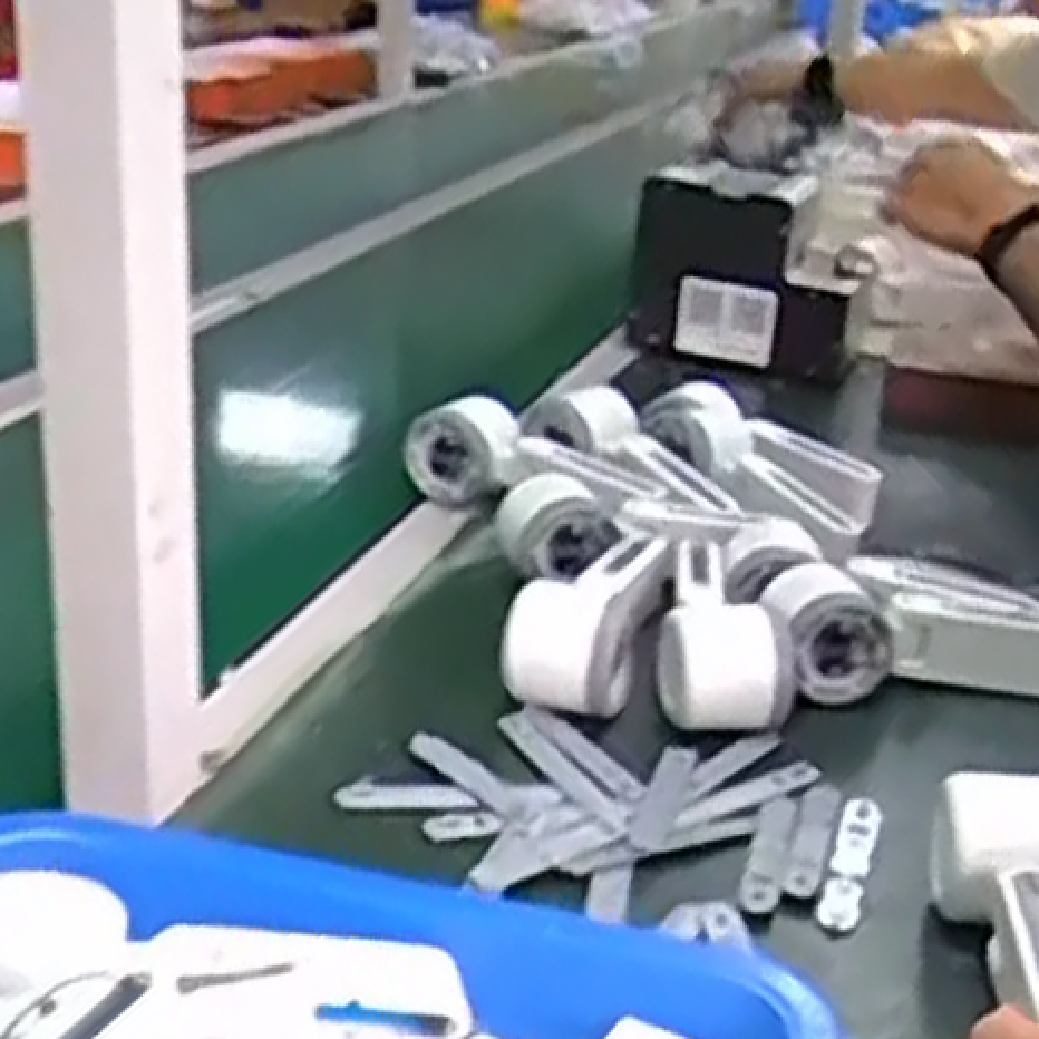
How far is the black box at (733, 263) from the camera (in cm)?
136.7
